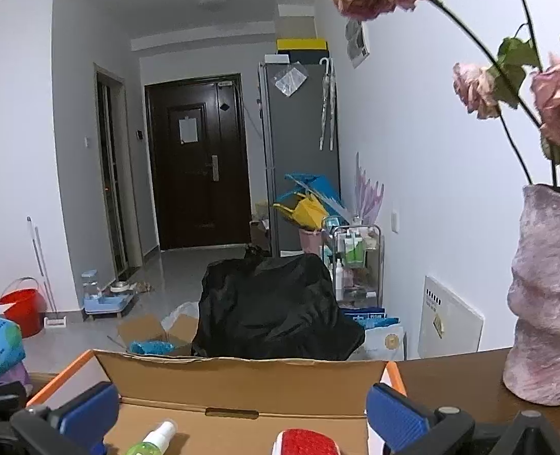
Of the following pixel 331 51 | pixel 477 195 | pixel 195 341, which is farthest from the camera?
pixel 331 51

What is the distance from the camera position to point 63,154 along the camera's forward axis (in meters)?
2.425

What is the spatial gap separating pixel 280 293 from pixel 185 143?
3.547 m

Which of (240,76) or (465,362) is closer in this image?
(465,362)

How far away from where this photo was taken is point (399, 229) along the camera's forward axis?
5.500 feet

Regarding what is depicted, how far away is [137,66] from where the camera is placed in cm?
427.0

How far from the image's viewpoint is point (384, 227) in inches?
74.44

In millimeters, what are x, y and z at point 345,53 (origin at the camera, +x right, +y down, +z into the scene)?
(447, -1171, 2329)

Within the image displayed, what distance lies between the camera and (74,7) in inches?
97.81

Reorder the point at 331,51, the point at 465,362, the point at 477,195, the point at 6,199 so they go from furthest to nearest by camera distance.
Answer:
the point at 331,51 > the point at 6,199 > the point at 477,195 > the point at 465,362

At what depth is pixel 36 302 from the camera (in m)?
2.329

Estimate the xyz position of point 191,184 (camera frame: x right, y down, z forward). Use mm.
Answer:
(-1078, -549, 4592)

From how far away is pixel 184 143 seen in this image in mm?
4520

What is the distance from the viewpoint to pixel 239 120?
4.528 metres

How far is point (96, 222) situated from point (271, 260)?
2.151 meters

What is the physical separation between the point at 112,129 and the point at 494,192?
3708mm

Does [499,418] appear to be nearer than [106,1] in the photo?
Yes

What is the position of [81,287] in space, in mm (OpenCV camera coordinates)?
(-1486, 410, 2554)

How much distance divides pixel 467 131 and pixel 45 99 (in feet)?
8.419

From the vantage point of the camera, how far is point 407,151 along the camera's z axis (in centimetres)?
152.8

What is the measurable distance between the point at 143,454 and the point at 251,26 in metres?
4.640

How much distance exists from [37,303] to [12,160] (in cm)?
109.0

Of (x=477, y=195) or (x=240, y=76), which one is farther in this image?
(x=240, y=76)
